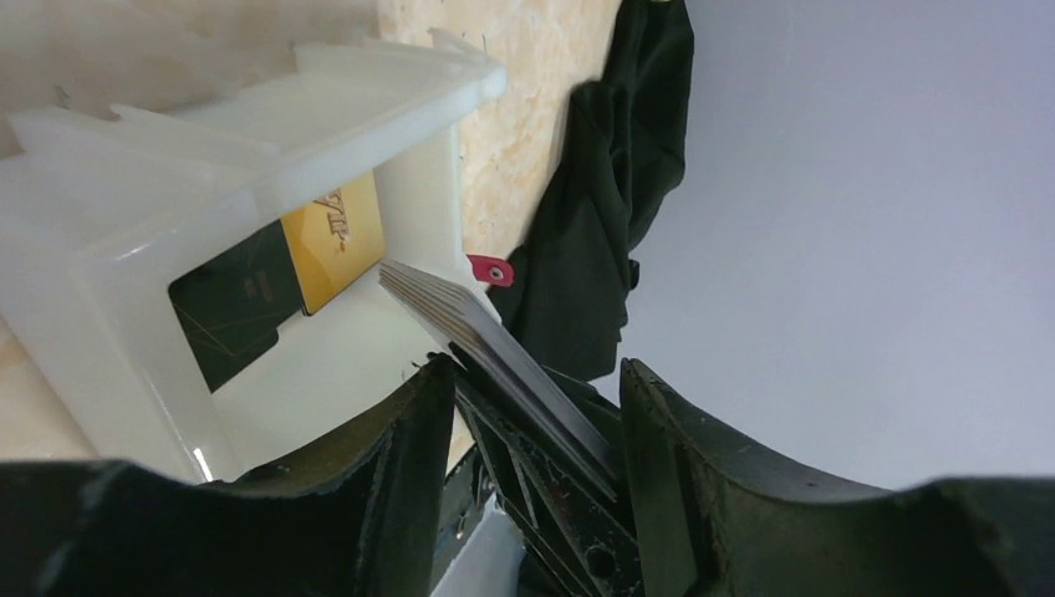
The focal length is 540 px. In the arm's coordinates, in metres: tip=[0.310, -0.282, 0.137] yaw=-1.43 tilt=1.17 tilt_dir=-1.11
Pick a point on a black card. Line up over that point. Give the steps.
Black card: at (235, 297)
Where the gripper would land: (233, 278)
Error right in the image ≈ -0.001 m
Error up in the image ≈ -0.007 m
Image right, in the arm's axes = (cos(yaw), sin(yaw)) = (cos(-1.43), sin(-1.43)) = (0.140, -0.990)
Image up, in the arm's axes = (-sin(yaw), cos(yaw)) = (0.990, 0.140)
Move = error right × image right + error up × image up = -0.001 × (0.140, -0.990) + (-0.007) × (0.990, 0.140) = (-0.007, 0.000) m
Goal = tip + move = (0.310, -0.282) + (-0.007, 0.000) = (0.303, -0.282) m
Length of the move = √((-0.007)² + 0.000²) = 0.007 m
Lined up already (within 0.02 m)? 0.007 < 0.02, so yes
